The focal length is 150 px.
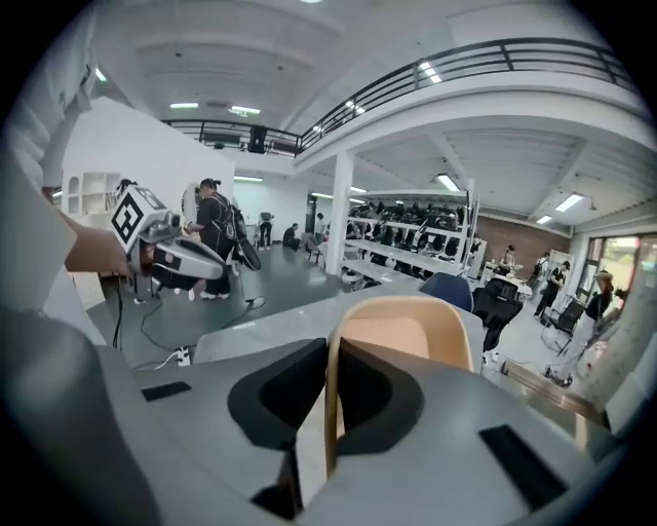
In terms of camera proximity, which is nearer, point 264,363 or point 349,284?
point 264,363

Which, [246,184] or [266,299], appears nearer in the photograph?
[266,299]

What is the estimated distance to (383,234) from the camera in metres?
2.84

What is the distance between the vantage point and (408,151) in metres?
2.47

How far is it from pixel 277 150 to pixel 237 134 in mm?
1298

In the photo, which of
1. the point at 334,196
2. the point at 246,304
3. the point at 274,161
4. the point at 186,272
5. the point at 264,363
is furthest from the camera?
the point at 274,161

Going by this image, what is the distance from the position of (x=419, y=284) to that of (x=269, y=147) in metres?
5.24

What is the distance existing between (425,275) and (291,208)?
4.90 m

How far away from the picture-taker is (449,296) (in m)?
1.01

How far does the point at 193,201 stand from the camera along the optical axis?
2.06 metres

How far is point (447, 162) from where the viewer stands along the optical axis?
239.4cm

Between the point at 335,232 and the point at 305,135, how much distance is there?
134.07 inches

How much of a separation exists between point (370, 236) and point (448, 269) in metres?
1.78

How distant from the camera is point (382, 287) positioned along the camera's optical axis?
3.243ft

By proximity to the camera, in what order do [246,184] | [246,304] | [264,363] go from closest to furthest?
[264,363] → [246,304] → [246,184]

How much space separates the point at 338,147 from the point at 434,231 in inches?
92.32

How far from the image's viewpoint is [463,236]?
123.7cm

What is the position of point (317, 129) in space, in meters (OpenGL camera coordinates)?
(-0.321, 3.552, -3.413)

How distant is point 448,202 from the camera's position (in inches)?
68.32

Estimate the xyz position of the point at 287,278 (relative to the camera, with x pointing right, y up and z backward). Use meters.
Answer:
(-0.809, -0.314, -2.945)

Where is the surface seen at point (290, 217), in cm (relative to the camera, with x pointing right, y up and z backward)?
(-146.8, 168.1, -552.9)

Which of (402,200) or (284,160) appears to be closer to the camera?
(402,200)

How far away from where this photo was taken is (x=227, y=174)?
2.35 m
